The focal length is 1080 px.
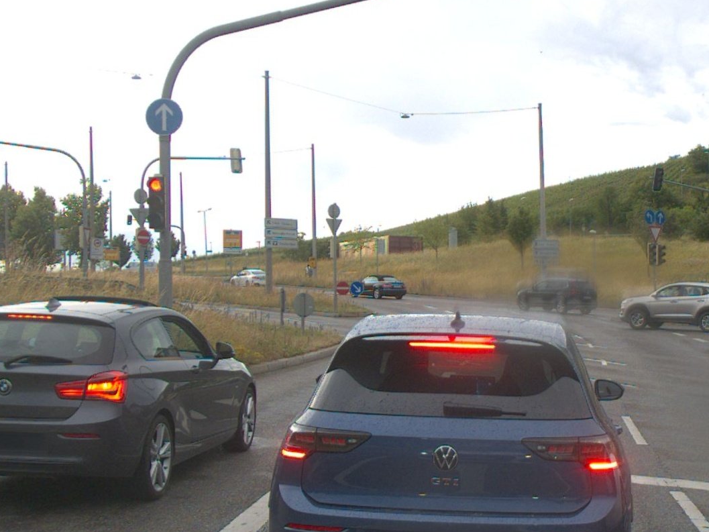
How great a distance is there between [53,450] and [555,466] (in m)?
4.27

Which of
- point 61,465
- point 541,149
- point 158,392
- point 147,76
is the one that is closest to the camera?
point 61,465

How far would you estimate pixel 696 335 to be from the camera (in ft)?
111

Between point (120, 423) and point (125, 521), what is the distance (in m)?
0.65

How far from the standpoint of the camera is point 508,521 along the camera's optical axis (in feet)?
14.7

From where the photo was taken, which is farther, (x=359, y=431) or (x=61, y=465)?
(x=61, y=465)

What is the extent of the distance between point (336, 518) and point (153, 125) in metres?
14.4

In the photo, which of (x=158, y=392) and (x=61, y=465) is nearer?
(x=61, y=465)

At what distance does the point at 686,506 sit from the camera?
27.2ft

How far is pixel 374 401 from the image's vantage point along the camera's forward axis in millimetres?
4859

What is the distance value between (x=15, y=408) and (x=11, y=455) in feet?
1.02

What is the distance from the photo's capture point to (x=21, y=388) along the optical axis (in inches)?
304

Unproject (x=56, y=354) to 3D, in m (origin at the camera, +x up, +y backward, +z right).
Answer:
(-0.59, -7.74, -2.05)

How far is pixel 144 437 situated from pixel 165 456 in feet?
1.69

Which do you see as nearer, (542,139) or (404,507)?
(404,507)

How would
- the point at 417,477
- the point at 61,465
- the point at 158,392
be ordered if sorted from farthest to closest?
the point at 158,392
the point at 61,465
the point at 417,477

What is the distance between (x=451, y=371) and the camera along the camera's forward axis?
15.8 ft

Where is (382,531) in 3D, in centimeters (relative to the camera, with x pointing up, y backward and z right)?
(-108, -461, 12)

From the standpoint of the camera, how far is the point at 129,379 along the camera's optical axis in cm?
785

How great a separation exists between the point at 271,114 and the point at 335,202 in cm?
1309

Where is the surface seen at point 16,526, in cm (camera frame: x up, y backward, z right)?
(-168, -757, -228)

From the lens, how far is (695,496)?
883 centimetres

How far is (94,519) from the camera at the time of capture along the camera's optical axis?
7.62 m
